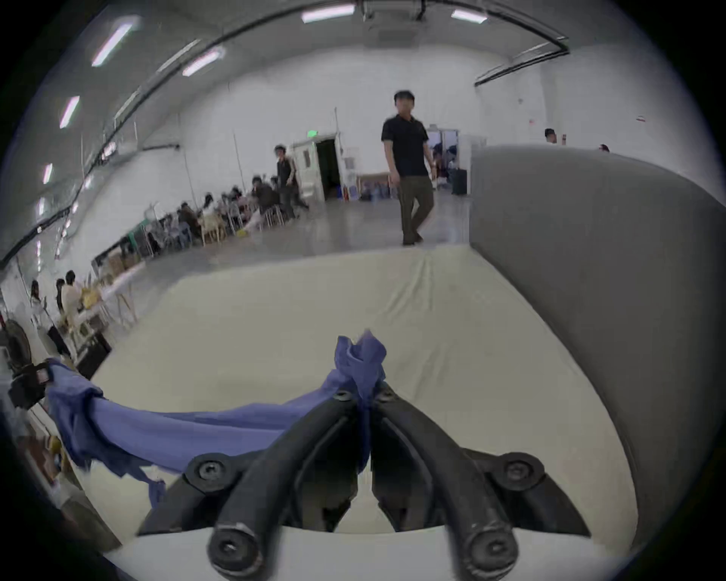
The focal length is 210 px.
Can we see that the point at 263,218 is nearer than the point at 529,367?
No

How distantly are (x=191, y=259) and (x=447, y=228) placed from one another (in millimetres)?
5213

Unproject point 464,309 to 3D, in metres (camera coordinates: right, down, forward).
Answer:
(0.324, 0.059, 0.633)

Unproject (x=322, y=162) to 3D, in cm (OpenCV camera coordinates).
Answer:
(-128.6, -405.1, 594.7)

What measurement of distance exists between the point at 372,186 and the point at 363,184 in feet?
0.909

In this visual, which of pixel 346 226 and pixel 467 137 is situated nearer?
pixel 346 226

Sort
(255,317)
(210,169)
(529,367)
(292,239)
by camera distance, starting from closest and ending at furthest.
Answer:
(529,367) → (255,317) → (292,239) → (210,169)

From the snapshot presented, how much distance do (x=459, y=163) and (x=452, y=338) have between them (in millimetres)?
6919

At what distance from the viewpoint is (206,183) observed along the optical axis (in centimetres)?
582.3

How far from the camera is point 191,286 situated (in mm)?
1100

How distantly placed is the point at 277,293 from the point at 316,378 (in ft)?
1.629

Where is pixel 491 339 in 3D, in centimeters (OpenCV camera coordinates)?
(35.0, 13.4, 50.8)

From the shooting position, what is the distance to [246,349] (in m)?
0.595

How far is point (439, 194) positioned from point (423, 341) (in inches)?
256.13

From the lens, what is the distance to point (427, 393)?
1.370 feet

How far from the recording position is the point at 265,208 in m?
4.124

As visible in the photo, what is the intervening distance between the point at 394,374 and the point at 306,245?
3.034 m

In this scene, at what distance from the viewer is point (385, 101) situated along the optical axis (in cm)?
465.2

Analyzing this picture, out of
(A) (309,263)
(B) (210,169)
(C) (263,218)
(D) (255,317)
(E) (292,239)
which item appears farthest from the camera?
(B) (210,169)

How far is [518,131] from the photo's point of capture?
4568mm

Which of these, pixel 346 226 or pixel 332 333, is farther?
pixel 346 226

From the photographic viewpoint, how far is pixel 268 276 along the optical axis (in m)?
1.032

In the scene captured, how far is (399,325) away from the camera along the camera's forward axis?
61.8 centimetres
